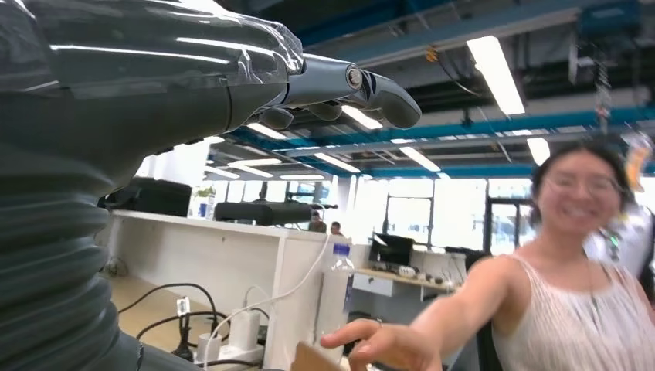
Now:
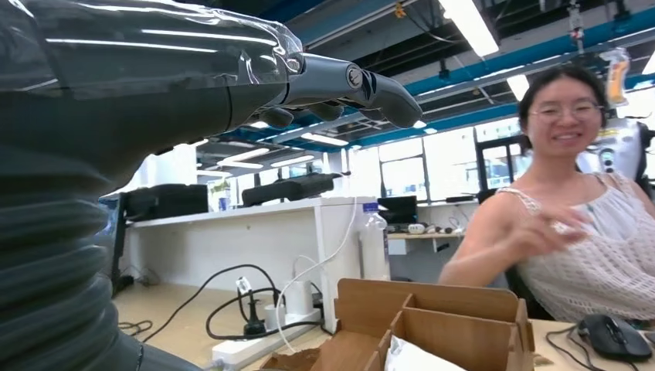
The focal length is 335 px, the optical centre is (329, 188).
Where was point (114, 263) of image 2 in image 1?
hidden
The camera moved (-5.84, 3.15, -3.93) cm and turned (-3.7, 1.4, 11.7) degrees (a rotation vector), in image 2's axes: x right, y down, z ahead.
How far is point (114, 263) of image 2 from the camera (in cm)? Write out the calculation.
In image 1: hidden, so can't triangulate
Depth by eye ≈ 111.7 cm
